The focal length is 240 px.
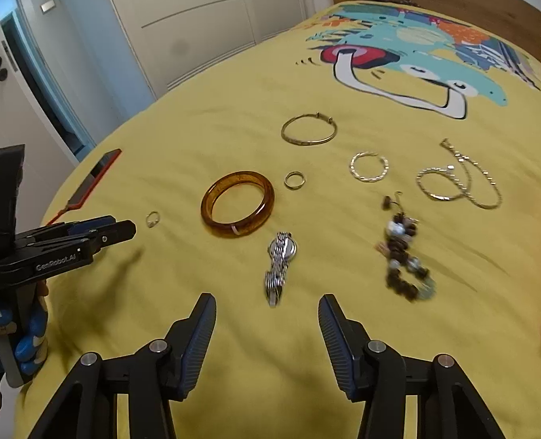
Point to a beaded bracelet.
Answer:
(404,257)

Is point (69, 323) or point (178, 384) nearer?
point (178, 384)

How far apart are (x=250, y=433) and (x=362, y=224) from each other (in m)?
0.187

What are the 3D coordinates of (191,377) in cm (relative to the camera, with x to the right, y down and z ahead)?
(-2.7, 5.4, 6.9)

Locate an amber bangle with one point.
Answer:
[237, 203]

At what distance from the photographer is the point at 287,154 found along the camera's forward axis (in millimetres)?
268

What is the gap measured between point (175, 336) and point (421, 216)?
20.4cm

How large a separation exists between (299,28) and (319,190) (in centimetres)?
96.6

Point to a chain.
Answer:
(467,194)

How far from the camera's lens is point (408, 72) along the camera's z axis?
349 millimetres

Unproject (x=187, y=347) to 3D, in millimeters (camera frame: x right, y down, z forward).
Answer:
(-29, 44, 74)

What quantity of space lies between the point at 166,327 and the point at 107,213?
0.215 meters

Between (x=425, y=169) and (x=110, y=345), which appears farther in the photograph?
(x=425, y=169)

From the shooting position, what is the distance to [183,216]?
25.0 centimetres

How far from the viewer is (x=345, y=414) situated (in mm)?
116

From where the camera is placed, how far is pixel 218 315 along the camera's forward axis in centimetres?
18.0

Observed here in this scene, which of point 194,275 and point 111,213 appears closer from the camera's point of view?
point 194,275

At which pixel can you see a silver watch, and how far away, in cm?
(279, 269), 19.1 cm

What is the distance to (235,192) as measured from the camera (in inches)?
9.85

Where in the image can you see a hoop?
(368, 166)

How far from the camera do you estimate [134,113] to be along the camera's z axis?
1022 mm

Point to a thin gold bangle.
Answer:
(309,129)

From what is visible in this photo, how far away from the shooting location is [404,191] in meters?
0.204
